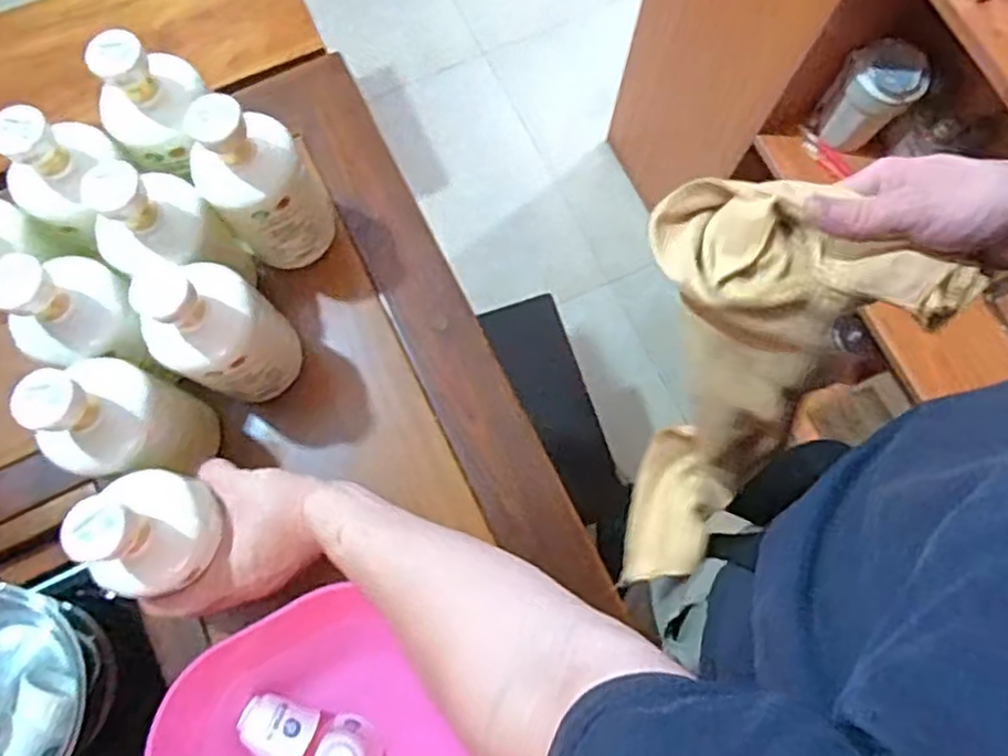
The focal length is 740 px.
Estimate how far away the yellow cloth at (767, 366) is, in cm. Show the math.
Endpoints: (623, 587), (960, 263)
True size ≈ 33.6 cm
Size in the image = √((960 - 623)² + (587 - 263)²) = 467 px
Distance from the camera = focal length × true size / size in the image = 740 × 33.6 / 467 = 53.2 cm
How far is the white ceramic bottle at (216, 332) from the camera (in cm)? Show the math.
Endpoints: (130, 285), (301, 371)
True size ≈ 14.7 cm
Size in the image = √((301 - 130)² + (371 - 285)²) = 191 px
Distance from the camera = focal length × true size / size in the image = 740 × 14.7 / 191 = 57.0 cm
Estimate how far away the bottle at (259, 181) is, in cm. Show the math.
Endpoints: (193, 102), (324, 254)
True size ≈ 16.3 cm
Size in the image = √((324 - 193)² + (254 - 102)²) = 201 px
Distance from the camera = focal length × true size / size in the image = 740 × 16.3 / 201 = 60.0 cm
